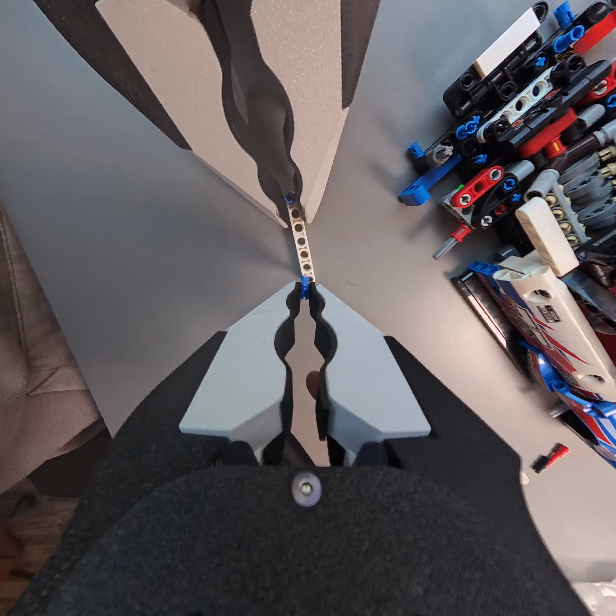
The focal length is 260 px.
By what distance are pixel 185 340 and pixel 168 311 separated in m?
0.024

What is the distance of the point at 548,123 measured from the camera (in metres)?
0.109

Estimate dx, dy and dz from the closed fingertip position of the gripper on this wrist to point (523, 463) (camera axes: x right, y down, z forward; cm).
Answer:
(18.6, 14.9, 7.0)

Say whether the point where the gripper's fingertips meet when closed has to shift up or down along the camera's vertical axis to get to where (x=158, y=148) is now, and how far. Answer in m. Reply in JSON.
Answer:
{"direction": "up", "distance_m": 0.075}

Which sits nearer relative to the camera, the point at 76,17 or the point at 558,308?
the point at 76,17

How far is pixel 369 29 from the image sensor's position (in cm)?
7.6

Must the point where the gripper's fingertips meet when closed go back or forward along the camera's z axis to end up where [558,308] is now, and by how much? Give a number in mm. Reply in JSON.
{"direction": "back", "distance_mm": 28}

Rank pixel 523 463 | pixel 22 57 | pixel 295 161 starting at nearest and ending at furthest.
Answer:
pixel 295 161
pixel 22 57
pixel 523 463

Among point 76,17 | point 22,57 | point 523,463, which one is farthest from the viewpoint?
point 523,463

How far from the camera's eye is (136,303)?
17.8cm

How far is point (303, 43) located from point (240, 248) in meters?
0.105

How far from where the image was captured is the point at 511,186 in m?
0.124

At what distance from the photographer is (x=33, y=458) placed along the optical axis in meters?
0.201

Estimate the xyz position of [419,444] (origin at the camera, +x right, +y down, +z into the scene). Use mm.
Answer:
(26, 32, 61)

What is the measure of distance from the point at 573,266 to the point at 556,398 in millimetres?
141

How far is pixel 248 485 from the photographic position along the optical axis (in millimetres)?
50

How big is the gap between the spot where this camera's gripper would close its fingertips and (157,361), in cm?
13.2

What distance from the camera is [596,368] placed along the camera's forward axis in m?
0.135

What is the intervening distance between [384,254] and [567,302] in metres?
0.090

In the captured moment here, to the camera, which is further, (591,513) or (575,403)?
(591,513)

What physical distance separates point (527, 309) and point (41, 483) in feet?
1.815

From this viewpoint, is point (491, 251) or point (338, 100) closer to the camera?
point (338, 100)

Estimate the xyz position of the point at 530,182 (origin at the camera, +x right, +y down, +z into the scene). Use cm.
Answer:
(10.8, -6.1, 12.6)

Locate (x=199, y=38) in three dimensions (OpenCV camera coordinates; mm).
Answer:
(-31, -78, 75)

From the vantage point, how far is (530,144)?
0.117m

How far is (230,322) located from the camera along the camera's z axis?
0.182 m

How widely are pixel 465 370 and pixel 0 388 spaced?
1.017 ft
